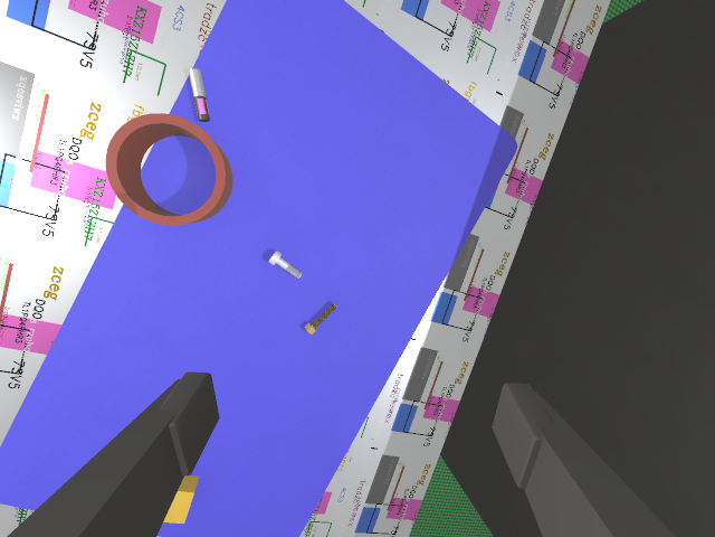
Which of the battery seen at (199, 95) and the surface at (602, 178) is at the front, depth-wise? the battery seen at (199, 95)
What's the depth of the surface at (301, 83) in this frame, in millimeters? about 330 millimeters
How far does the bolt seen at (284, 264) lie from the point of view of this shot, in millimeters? about 347 millimeters
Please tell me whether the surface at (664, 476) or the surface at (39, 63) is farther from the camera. the surface at (664, 476)
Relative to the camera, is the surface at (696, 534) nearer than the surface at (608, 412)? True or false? true
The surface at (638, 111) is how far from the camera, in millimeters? about 566 millimeters
